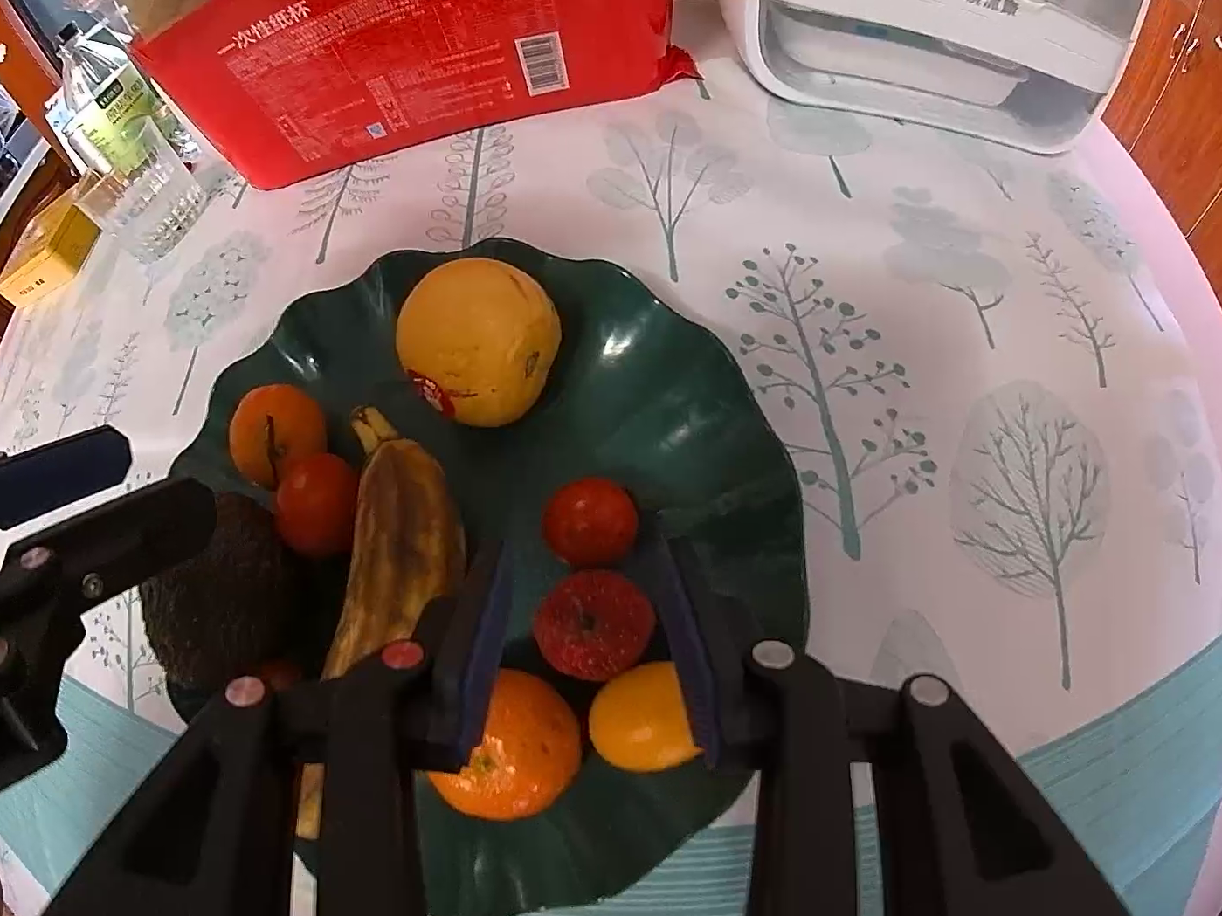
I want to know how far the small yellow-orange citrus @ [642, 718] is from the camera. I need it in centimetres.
Maybe 11.9 centimetres.
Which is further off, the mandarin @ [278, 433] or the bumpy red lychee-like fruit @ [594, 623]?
Probably the mandarin.
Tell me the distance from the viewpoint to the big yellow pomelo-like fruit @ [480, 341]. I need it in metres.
It's about 0.154 metres away.
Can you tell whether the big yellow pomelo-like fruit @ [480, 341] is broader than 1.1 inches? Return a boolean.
true
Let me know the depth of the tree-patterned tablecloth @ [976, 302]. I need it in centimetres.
Estimated at 18.8 centimetres.
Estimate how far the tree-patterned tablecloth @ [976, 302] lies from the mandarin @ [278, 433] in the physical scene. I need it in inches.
Looks like 11.3 inches.
